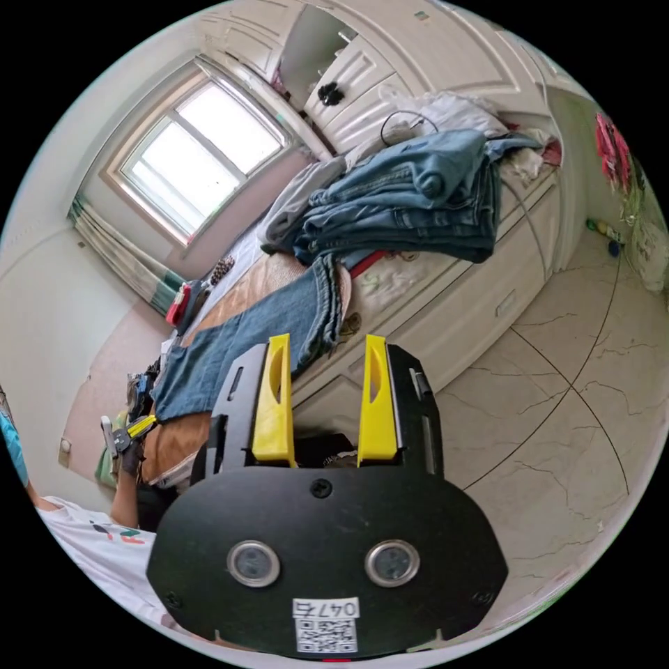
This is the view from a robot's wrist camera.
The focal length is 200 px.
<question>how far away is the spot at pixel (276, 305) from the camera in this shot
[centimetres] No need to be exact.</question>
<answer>44 centimetres</answer>
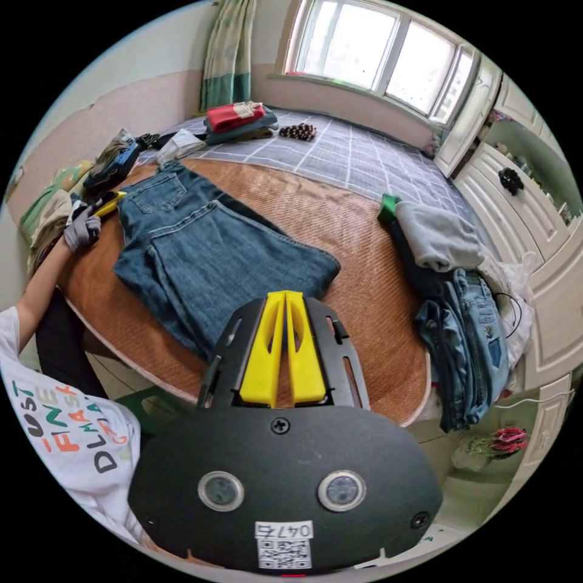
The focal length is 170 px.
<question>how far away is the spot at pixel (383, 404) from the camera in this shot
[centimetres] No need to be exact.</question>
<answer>31 centimetres</answer>
